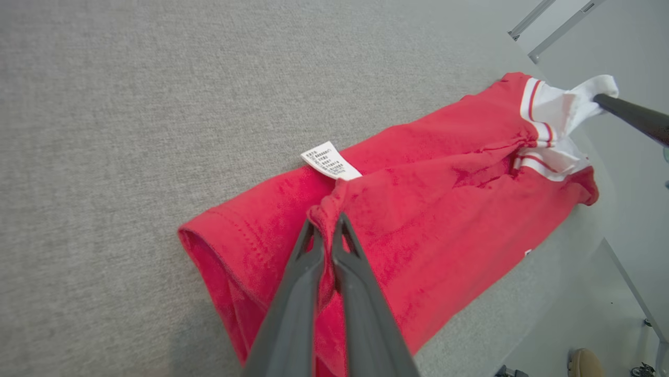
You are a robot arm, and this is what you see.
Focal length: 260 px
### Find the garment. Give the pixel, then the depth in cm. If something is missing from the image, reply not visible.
(434, 173), 17.8 cm

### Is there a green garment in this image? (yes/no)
no

